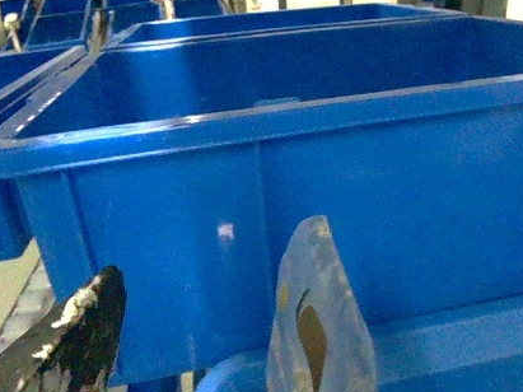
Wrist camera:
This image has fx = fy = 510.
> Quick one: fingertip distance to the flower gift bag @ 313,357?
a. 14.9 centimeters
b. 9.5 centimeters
b. 9.5 centimeters
